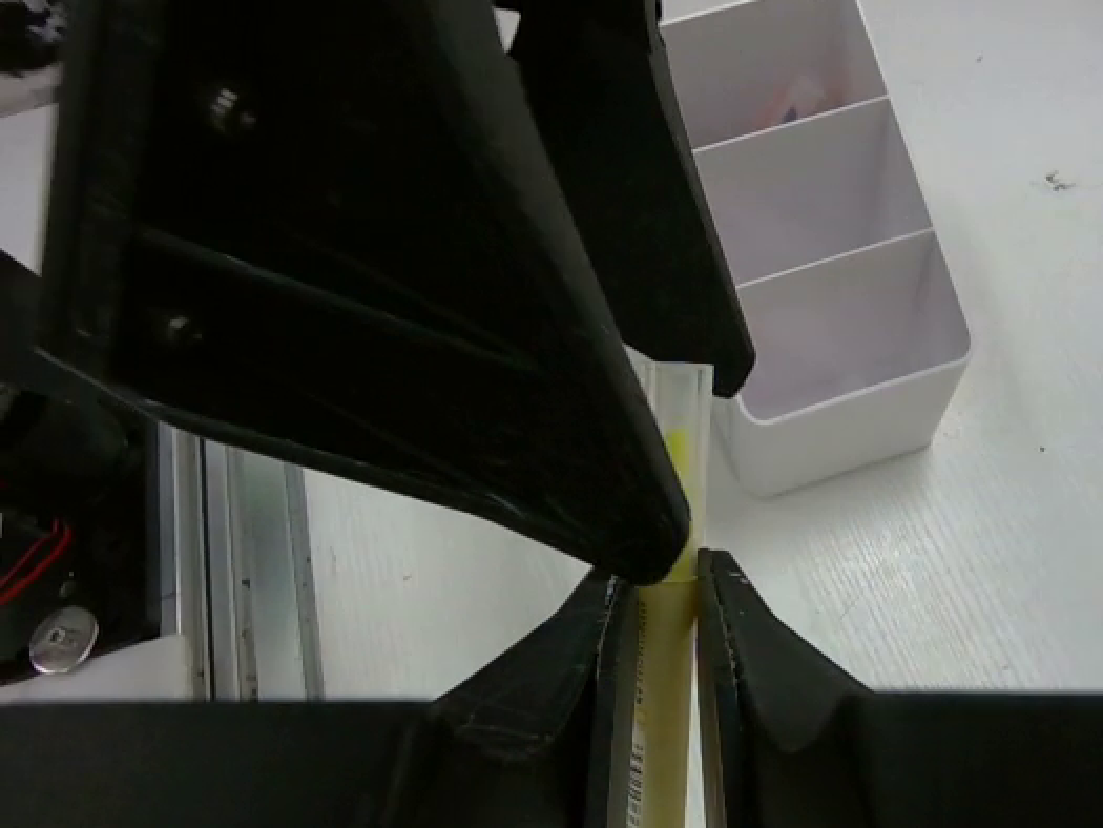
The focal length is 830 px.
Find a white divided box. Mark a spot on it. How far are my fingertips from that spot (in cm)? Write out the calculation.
Where the fingertips would meet: pixel (665, 566), depth ≈ 14.9 cm
White divided box: pixel (856, 322), depth ≈ 34.3 cm
Ahead = object depth − fingertip depth = 34.3 − 14.9 = 19.4 cm
Right of the fingertips ≈ 7.9 cm
Down from the fingertips ≈ -7.4 cm
Total distance = √(ahead² + right² + down²) = √(19.4² + 7.9² + (-7.4)²) = 22.2 cm
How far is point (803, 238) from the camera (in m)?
0.366
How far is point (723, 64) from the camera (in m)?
0.333
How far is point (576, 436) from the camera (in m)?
0.111
